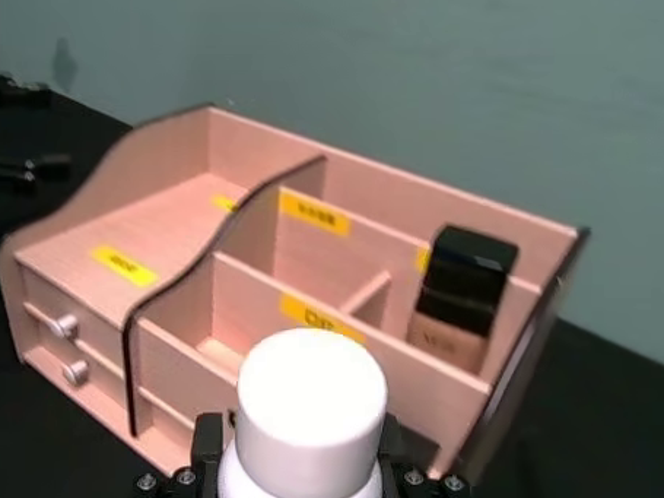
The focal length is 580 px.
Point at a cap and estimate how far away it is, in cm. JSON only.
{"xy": [310, 384], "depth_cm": 12.9}
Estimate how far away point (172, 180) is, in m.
0.434
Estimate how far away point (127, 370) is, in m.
0.303
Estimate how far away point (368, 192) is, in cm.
37.4
